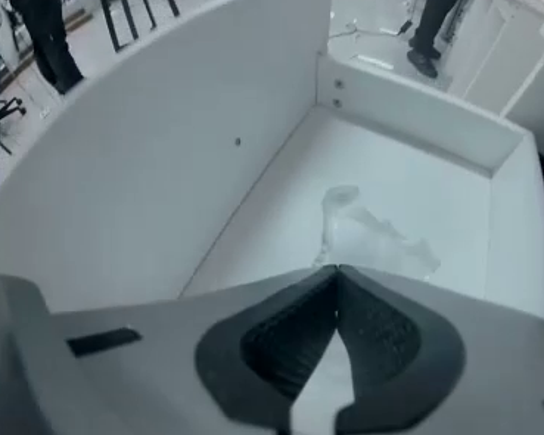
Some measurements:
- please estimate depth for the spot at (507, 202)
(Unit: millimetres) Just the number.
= 166
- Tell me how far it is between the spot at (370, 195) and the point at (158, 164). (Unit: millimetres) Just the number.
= 212
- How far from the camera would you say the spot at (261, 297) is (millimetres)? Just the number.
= 87
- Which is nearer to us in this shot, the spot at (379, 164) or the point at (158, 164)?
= point at (158, 164)
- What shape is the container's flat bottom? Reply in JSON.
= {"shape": "rectangular"}
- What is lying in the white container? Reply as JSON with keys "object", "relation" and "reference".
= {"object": "translucent, plastic-like item", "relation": "in", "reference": "white container"}
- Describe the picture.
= A gripper with black fingers is over a white, walled container holding a translucent, plastic-like item, with people's legs visible in the background.
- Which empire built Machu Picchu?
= The Inca Empire
